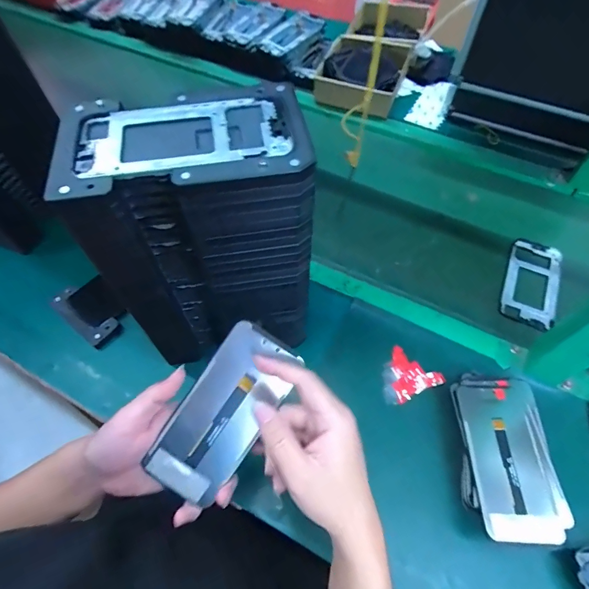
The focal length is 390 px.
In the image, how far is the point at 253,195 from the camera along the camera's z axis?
28.3 centimetres

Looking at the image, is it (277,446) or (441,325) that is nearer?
(277,446)

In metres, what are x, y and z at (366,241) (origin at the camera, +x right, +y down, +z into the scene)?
(0.116, -0.087, 0.630)

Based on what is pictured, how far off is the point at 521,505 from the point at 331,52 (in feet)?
2.96

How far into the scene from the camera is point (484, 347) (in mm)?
536

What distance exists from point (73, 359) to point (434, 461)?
0.49 meters

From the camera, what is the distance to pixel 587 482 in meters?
0.43

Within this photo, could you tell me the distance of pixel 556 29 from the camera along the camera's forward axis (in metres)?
0.63

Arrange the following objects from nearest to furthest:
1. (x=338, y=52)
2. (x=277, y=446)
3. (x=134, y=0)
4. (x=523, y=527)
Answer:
(x=277, y=446) → (x=523, y=527) → (x=338, y=52) → (x=134, y=0)

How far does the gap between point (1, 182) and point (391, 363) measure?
601 millimetres

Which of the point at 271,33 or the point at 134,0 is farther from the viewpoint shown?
the point at 134,0

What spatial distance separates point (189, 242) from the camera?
344 mm

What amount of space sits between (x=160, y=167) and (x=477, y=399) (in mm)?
415

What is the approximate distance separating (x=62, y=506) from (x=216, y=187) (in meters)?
0.31

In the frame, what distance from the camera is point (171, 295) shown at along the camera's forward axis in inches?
16.34

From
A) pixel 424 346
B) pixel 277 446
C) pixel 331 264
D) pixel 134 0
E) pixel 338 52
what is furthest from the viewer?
pixel 134 0

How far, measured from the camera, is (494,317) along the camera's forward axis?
0.58 meters

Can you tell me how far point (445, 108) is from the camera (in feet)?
2.67

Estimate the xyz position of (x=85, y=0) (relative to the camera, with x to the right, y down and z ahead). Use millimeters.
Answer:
(-577, -812, 1070)

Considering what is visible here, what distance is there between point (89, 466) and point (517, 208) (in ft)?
2.50

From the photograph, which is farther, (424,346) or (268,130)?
(424,346)

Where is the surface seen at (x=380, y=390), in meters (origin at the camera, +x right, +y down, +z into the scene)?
(0.112, 0.125, 0.505)

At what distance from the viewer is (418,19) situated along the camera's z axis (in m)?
1.00
